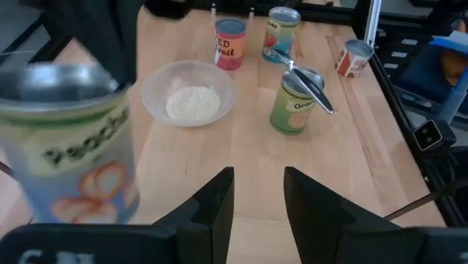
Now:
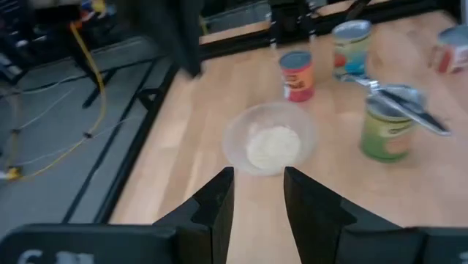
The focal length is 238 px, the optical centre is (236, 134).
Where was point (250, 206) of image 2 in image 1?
[160, 155]
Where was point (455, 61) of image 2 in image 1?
[351, 67]
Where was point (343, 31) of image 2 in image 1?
[278, 14]
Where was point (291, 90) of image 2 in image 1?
[221, 56]
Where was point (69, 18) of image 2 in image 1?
moved
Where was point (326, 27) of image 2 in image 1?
[264, 9]
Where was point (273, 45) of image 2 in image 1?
[214, 10]
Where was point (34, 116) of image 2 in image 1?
out of view
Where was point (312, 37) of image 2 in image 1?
[251, 14]
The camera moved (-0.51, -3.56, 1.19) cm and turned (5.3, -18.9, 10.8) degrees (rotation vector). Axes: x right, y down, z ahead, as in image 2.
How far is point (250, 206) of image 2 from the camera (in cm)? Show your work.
Same point in image 1: (160, 155)
Lens distortion: small
Without the rotation = (160, 155) rotated by (-5.3, 18.9, -10.8) degrees = (247, 182)
Shift in y = 182 − 206 = -24 px
Pixels from centre = 182 − 134 = 48 px
Depth = (focal length × move down − pixels from centre × move ahead) / shift = (238 × (-3.56) − 48 × 1.19) / (-24) = (-847.28 − 57.12) / (-24) = -904.4 / (-24) = 37.7 cm
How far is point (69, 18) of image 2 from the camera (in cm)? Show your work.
Same point in image 1: it moved, so can't triangulate
Estimated depth ≈ 18.4 cm
